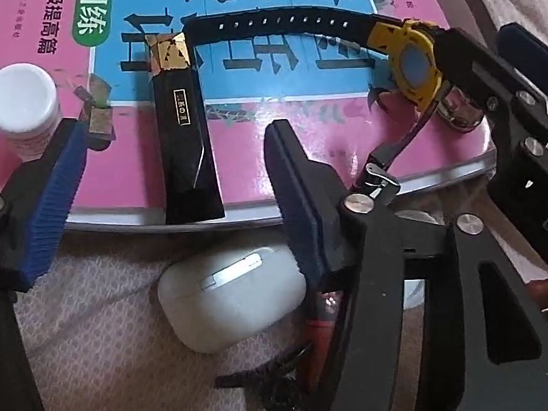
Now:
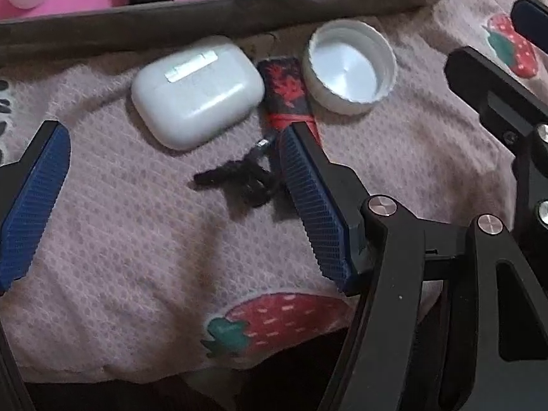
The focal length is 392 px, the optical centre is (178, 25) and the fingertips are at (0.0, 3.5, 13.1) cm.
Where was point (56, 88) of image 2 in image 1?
[70, 286]
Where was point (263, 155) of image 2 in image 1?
[293, 368]
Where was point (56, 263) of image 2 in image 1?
out of view
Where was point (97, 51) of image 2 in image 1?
[122, 238]
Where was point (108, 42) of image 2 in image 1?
[136, 237]
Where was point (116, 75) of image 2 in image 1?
[142, 267]
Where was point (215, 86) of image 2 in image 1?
[254, 294]
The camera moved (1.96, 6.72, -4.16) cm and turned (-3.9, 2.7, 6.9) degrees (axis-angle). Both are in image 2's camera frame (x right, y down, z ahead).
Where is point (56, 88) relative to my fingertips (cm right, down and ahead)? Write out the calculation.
In image 1: (70, 286)
Lens distortion: too large to triangulate
Estimated depth ≈ 17.3 cm
Right of the camera ≈ -5.6 cm
Down from the camera ≈ 2.9 cm
Offset = (right, down, depth) − fingertips = (-5.6, 2.9, 17.3) − (0.0, 3.5, 13.1) = (-5.6, -0.6, 4.2) cm
If I closed now, would that point be between the fingertips? no
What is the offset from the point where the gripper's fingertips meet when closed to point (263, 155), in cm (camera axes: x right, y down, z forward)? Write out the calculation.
In image 1: (293, 368)
Lens distortion: too large to triangulate
Estimated depth ≈ 15.8 cm
Right of the camera ≈ 3.6 cm
Down from the camera ≈ 5.5 cm
Offset = (right, down, depth) − fingertips = (3.6, 5.5, 15.8) − (0.0, 3.5, 13.1) = (3.6, 2.0, 2.7) cm
If I closed now, would that point be between the fingertips? no
